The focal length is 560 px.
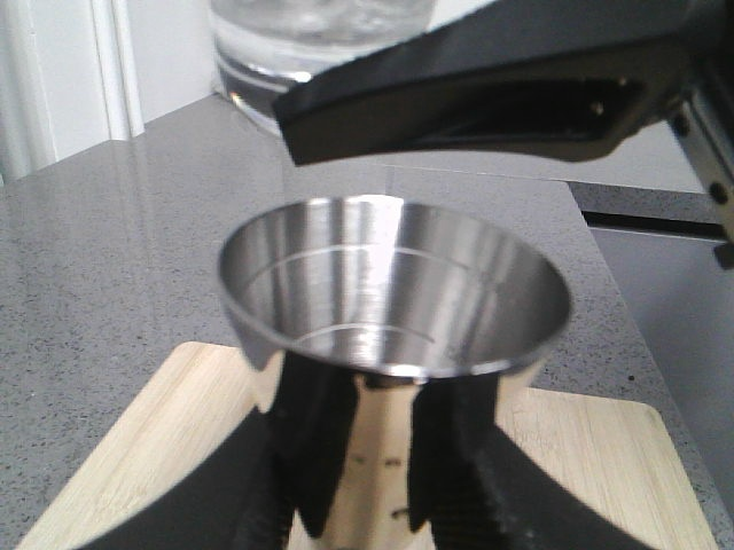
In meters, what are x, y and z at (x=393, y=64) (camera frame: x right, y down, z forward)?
(0.005, -0.034, 0.103)

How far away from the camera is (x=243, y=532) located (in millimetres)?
71

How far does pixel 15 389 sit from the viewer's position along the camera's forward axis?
31.7 centimetres

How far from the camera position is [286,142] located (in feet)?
0.375

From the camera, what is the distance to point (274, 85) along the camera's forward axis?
124 mm

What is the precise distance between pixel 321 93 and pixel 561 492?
77 mm

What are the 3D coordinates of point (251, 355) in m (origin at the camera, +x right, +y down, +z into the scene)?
(-0.017, 0.015, 0.081)

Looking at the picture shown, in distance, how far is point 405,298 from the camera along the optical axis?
0.134 metres

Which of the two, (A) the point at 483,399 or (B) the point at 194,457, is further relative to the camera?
(B) the point at 194,457

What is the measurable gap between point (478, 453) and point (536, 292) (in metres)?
0.036

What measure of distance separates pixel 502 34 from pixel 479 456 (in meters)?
0.070

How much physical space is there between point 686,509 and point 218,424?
0.217 metres

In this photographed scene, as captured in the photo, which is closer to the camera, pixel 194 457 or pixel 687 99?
pixel 687 99

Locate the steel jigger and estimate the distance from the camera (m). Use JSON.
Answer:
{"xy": [396, 288], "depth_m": 0.133}

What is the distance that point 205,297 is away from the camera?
0.417 metres

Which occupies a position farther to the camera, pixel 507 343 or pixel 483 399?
pixel 507 343

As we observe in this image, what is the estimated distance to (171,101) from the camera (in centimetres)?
90.4

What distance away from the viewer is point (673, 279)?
73.5 centimetres
